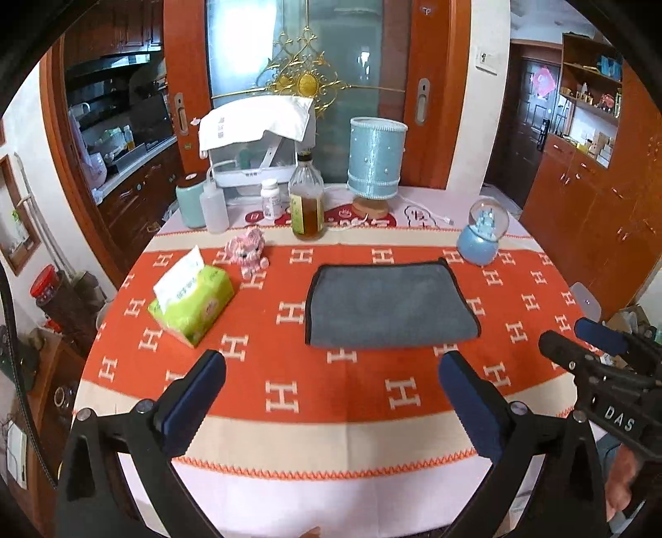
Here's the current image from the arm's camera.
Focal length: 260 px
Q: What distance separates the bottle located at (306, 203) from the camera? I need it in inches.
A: 19.6 inches
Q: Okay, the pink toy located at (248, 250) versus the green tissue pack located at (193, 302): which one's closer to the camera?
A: the green tissue pack
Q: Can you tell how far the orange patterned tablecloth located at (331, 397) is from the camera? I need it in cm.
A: 33.0 centimetres
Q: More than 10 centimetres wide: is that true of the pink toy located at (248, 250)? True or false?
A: false
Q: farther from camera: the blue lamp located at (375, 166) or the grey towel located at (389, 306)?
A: the blue lamp
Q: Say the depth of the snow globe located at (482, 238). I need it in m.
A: 0.482 metres
